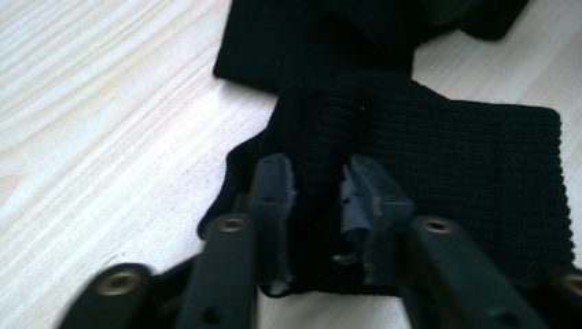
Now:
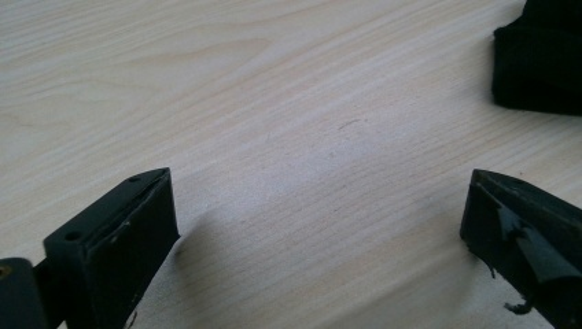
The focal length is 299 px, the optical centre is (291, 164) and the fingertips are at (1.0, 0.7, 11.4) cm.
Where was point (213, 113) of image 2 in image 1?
out of view
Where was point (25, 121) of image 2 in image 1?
out of view
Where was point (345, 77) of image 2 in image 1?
[101, 204]
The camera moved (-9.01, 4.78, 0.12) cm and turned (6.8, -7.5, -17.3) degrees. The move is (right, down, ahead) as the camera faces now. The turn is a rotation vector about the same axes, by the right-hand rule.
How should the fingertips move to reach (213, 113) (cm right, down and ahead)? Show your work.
Match in image 1: out of view, so can't triangulate
Estimated depth: about 12.5 cm
Right of the camera = (x - centre x) * depth / focal length = (213 - 291) * 12.5 / 299 = -3.3 cm
Down from the camera = (y - centre y) * depth / focal length = (113 - 164) * 12.5 / 299 = -2.1 cm
Offset = (right, down, depth) - fingertips = (-3.3, -2.1, 12.5) - (1.0, 0.7, 11.4) = (-4.3, -2.8, 1.1) cm
Between the fingers? no
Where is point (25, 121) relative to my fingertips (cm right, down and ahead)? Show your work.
Match in image 1: out of view, so can't triangulate
Estimated depth: about 12.9 cm
Right of the camera = (x - centre x) * depth / focal length = (25 - 291) * 12.9 / 299 = -11.5 cm
Down from the camera = (y - centre y) * depth / focal length = (121 - 164) * 12.9 / 299 = -1.9 cm
Offset = (right, down, depth) - fingertips = (-11.5, -1.9, 12.9) - (1.0, 0.7, 11.4) = (-12.5, -2.6, 1.5) cm
Between the fingers? no
